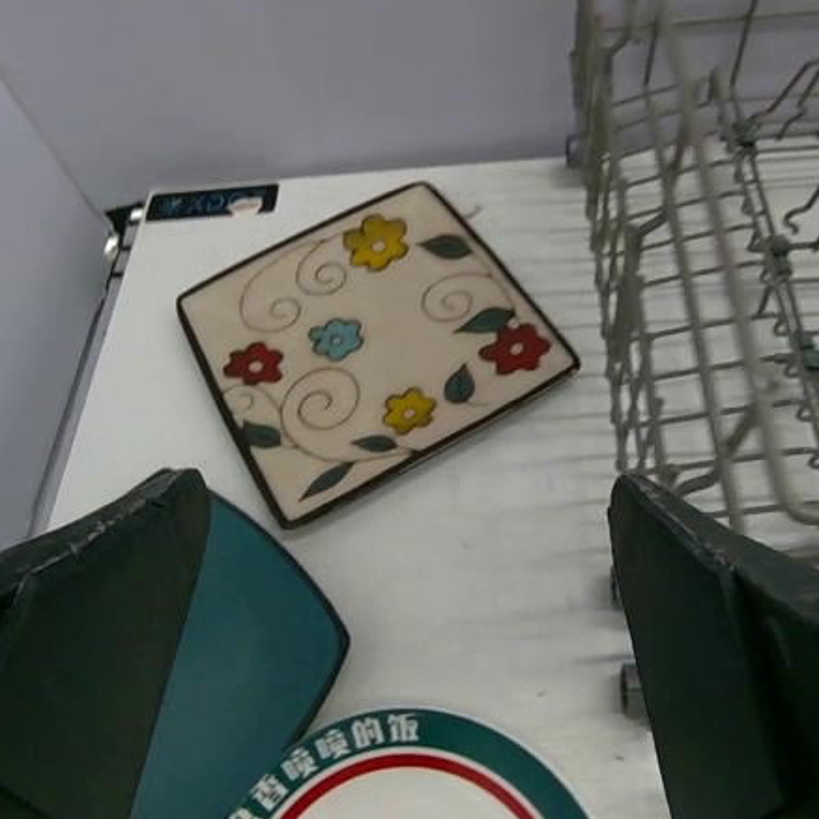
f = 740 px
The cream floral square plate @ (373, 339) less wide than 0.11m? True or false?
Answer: false
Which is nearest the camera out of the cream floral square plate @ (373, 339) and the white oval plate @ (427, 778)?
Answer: white oval plate
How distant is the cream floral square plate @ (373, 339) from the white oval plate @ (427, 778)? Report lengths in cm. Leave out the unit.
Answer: 27.2
